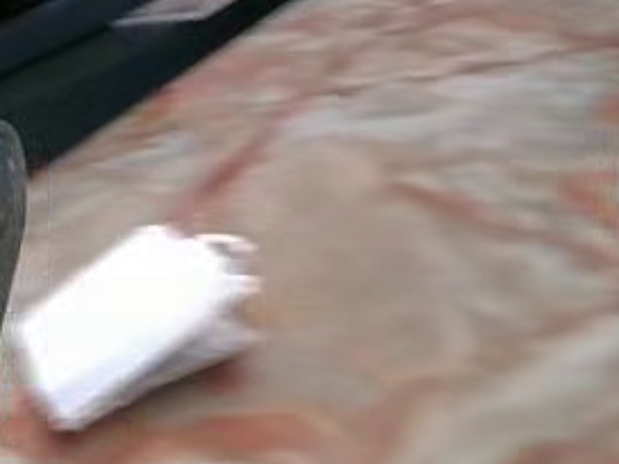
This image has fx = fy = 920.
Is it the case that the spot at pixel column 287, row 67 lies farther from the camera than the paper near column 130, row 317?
Yes.
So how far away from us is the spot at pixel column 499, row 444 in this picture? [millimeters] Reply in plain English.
Somewhere near 305 millimeters.
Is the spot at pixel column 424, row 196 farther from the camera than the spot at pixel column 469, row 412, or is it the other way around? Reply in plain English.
The spot at pixel column 424, row 196 lies farther out.
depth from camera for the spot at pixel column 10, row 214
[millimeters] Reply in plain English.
Roughly 93 millimeters.
